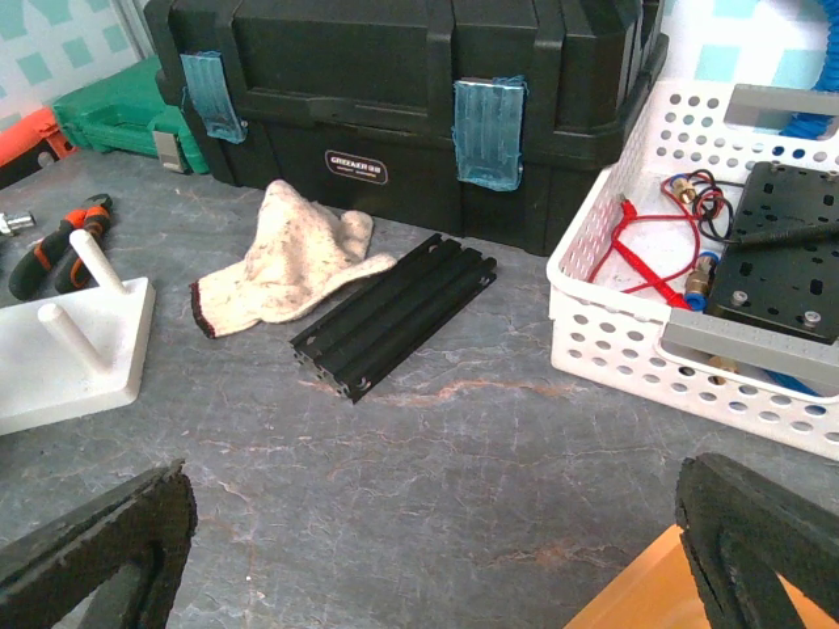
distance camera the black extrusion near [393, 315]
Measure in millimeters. roughly 339 millimeters
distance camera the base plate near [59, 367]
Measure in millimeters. roughly 340 millimeters
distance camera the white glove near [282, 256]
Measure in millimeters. roughly 372 millimeters
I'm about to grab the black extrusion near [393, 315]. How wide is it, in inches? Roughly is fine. roughly 2 inches
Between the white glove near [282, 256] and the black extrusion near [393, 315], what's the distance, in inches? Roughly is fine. roughly 4 inches
